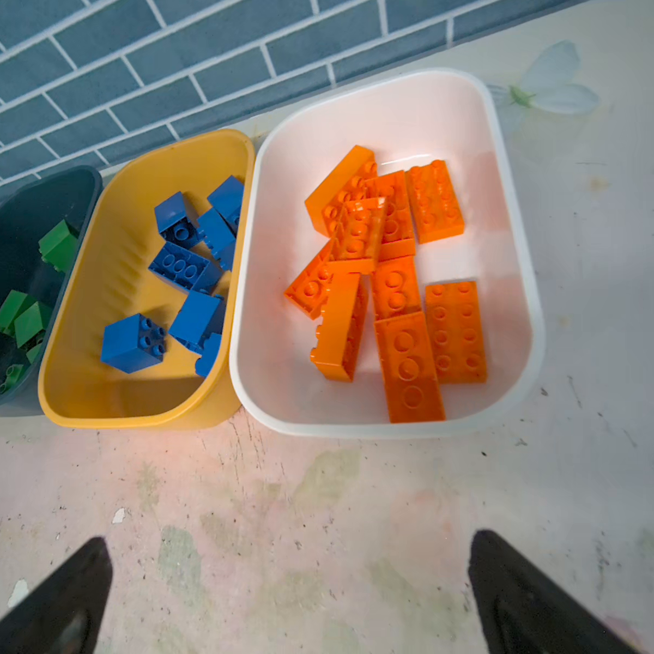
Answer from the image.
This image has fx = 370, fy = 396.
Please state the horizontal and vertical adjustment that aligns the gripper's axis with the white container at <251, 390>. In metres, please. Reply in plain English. Move 0.017 metres to the left and 0.036 metres down.
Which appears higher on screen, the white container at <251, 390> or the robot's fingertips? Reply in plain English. The white container at <251, 390> is higher in the image.
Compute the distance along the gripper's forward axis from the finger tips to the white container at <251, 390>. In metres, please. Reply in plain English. Roughly 0.121 metres ahead of the tips.
